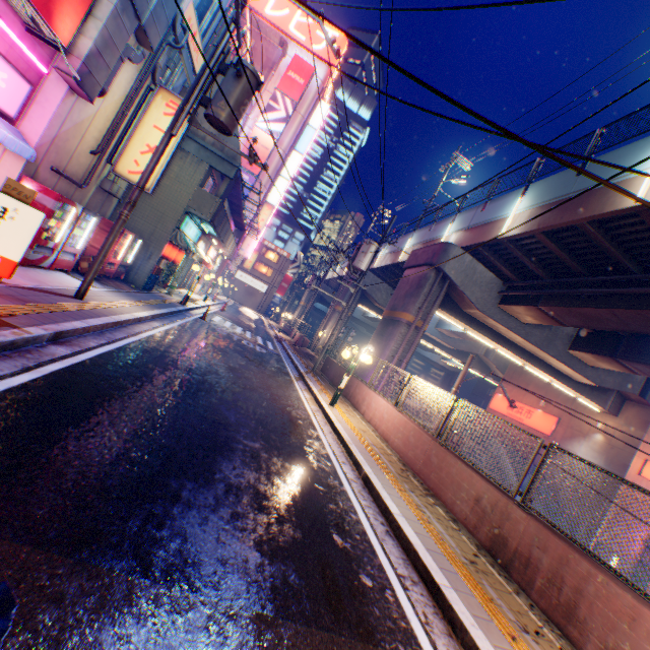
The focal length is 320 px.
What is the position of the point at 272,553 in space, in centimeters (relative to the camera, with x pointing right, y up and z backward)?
(-55, -240, -343)

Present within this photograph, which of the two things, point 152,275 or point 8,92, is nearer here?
point 8,92

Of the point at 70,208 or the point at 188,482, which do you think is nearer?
the point at 188,482

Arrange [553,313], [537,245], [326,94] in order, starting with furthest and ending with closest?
[326,94] > [553,313] > [537,245]

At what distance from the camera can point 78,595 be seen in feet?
7.06

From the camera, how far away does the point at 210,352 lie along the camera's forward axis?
10.7m

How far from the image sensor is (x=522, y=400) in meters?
28.6

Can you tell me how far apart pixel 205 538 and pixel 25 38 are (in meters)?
10.6

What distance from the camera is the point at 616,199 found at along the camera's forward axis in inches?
382

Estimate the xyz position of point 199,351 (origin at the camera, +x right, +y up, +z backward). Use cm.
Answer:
(-389, -84, -1009)

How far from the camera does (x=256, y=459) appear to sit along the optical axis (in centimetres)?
523

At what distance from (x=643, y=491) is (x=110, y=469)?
6521 mm

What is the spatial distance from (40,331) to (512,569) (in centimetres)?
847

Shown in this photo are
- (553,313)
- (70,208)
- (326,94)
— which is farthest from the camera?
(326,94)

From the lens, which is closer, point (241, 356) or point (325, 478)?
point (325, 478)

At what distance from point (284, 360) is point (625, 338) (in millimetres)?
17352

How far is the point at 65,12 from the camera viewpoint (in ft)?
22.1

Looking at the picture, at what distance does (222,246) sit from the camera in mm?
22484

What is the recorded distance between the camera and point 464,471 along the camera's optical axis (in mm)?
6953

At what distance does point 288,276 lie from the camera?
63.8 m

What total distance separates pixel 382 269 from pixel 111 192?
20.6 meters

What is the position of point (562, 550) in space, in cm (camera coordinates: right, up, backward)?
(348, -332, -477)

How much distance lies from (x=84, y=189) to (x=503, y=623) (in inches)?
567
